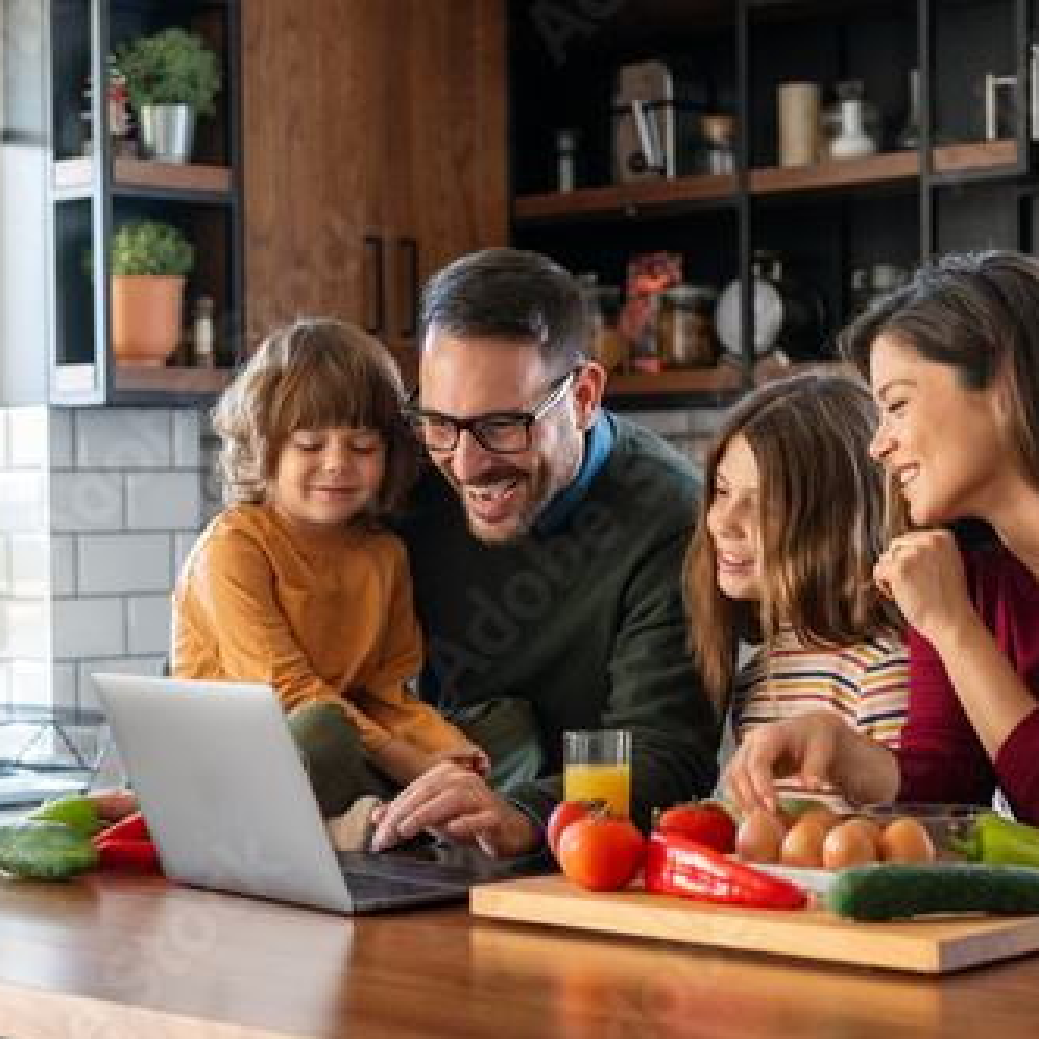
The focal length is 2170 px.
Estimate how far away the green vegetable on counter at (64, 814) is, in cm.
243.6
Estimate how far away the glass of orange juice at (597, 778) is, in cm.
219.5
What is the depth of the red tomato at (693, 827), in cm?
204.5
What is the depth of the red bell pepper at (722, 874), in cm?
190.9
